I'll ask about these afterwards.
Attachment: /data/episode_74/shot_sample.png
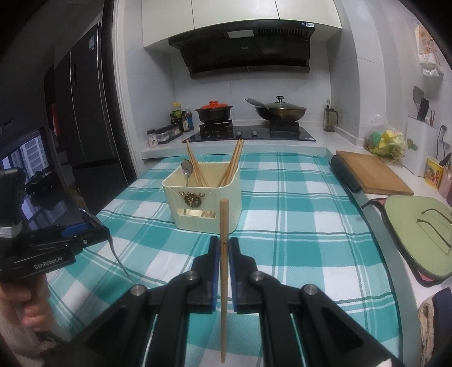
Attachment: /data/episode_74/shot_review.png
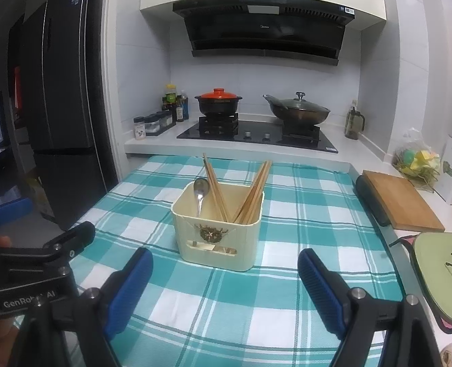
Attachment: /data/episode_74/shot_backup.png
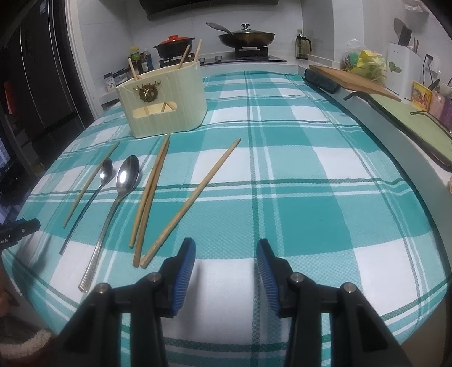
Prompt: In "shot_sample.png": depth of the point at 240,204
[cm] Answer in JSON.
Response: {"answer_cm": 43.7}

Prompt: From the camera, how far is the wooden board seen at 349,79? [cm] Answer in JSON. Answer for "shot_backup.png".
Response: {"answer_cm": 35.6}

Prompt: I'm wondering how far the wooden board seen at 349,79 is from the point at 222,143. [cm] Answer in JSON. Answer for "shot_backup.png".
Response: {"answer_cm": 42.0}

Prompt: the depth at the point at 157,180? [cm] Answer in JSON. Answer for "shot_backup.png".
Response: {"answer_cm": 23.9}

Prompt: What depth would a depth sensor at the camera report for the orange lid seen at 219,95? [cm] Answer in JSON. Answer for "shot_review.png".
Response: {"answer_cm": 100.9}

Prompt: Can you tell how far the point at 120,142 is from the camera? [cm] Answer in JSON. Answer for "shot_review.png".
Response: {"answer_cm": 89.8}

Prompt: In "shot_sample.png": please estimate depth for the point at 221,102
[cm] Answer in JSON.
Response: {"answer_cm": 123.8}

